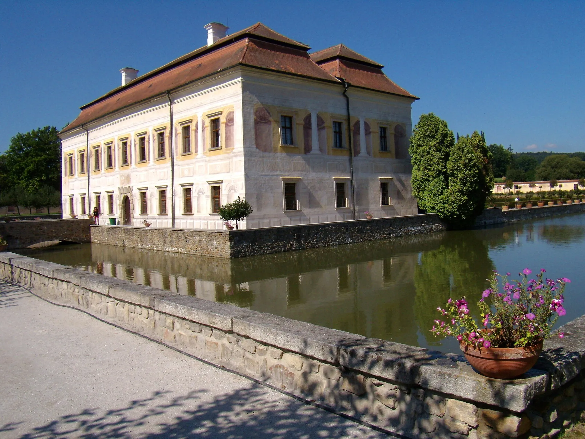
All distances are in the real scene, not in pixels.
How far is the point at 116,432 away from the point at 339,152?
80.8 ft

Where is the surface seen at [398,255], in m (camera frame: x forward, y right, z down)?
(19.41, 4.16, 1.43)

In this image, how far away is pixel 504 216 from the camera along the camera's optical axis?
35.5m

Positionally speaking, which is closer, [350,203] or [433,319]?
[433,319]

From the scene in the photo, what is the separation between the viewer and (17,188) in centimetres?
6481

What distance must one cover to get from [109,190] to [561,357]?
3414cm

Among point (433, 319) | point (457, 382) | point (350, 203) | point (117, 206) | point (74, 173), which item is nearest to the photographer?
point (457, 382)

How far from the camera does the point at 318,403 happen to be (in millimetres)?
4418

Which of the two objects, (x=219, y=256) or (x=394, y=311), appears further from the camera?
(x=219, y=256)

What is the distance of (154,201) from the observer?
29.6m

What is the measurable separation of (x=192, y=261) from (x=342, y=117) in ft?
42.7

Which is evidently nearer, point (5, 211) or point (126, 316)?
point (126, 316)

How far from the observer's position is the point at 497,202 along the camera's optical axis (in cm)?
4966

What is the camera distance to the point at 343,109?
28062mm

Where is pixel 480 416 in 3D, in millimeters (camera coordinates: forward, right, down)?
(3459, 1319, 1381)

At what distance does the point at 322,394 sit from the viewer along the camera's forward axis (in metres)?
4.46

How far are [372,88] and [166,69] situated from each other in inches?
514

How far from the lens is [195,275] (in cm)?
1653

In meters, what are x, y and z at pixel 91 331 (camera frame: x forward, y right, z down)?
(7.34, -2.99, 1.66)

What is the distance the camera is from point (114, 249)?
26.6m

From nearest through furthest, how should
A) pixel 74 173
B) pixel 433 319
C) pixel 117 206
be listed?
pixel 433 319, pixel 117 206, pixel 74 173

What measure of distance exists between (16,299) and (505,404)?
1002 centimetres

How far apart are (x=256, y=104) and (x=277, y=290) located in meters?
13.0
